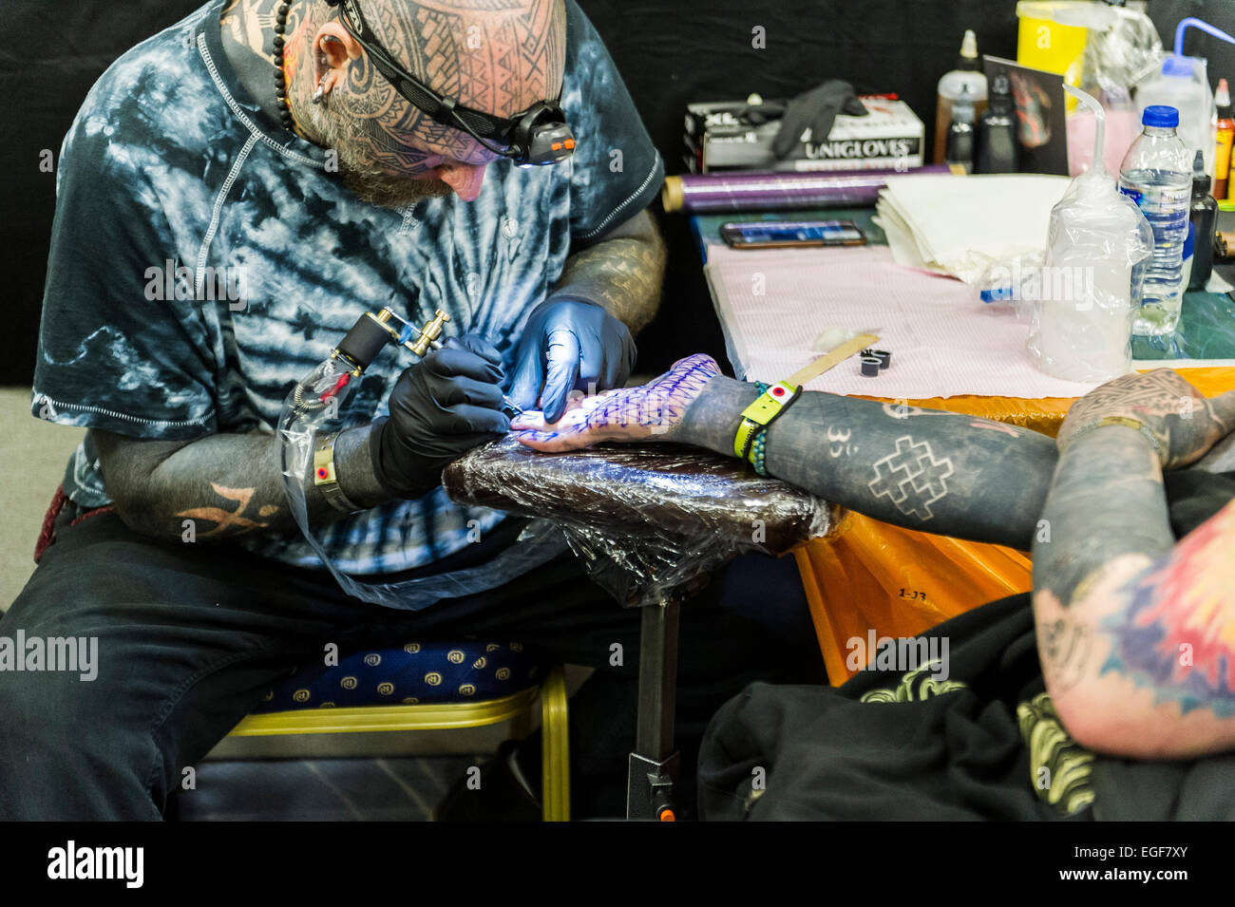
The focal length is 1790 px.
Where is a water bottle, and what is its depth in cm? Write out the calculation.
Position in the image: (1164, 214)
Opposite edges: (1159, 105), (1159, 332)
Apparent size = 332 - 105 = 227 px
Real size ≈ 21.4 cm
Distance from the camera = focal length * real size / apparent size = 1790 * 21.4 / 227 = 168.7 cm
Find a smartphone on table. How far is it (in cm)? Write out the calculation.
Position in the image: (790, 234)
Opposite edges: (720, 235), (864, 234)
Apparent size = sqrt((864 - 720)^2 + (235 - 234)^2) = 144 px
Real size ≈ 15.4 cm
Distance from the camera = focal length * real size / apparent size = 1790 * 15.4 / 144 = 191.4 cm
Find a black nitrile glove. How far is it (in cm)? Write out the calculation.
Position in the image: (439, 415)
Opposite edges: (383, 486), (490, 346)
Apparent size = sqrt((490 - 383)^2 + (486 - 346)^2) = 176 px
Real size ≈ 14.7 cm
Distance from the camera = focal length * real size / apparent size = 1790 * 14.7 / 176 = 149.5 cm
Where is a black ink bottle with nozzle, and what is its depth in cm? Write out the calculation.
Position in the image: (1203, 225)
Opposite edges: (1199, 151), (1202, 289)
Apparent size = sqrt((1202 - 1199)^2 + (289 - 151)^2) = 138 px
Real size ≈ 13.7 cm
Distance from the camera = focal length * real size / apparent size = 1790 * 13.7 / 138 = 177.7 cm
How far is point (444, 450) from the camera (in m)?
1.49
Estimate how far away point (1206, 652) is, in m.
1.14
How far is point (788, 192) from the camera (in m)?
1.99
